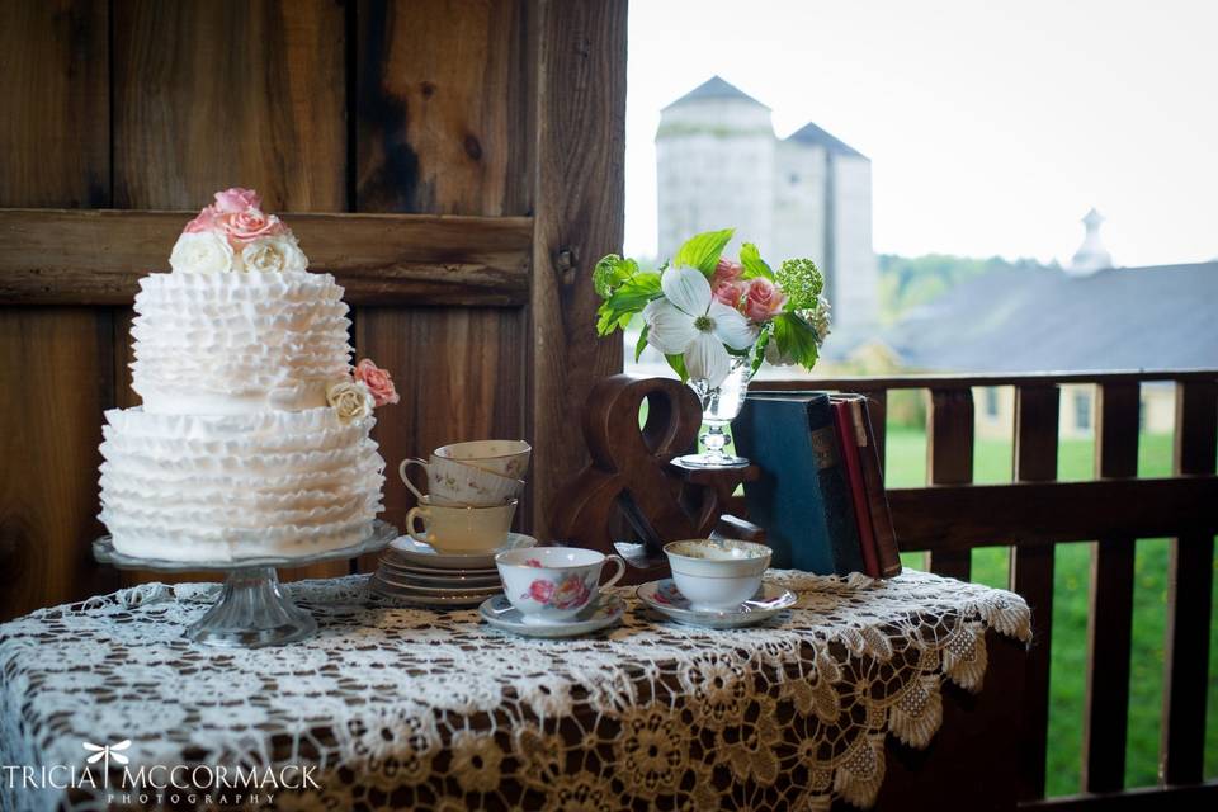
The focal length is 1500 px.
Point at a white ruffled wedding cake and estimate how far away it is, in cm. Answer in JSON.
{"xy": [242, 402], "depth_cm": 129.3}
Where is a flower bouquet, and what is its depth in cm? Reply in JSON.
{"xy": [717, 322], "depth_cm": 151.8}
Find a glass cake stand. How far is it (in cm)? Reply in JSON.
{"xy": [248, 591], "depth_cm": 134.6}
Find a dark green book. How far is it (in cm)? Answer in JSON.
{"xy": [798, 482], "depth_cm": 155.3}
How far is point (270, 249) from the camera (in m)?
1.318
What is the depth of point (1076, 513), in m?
2.087
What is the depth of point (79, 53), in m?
1.589
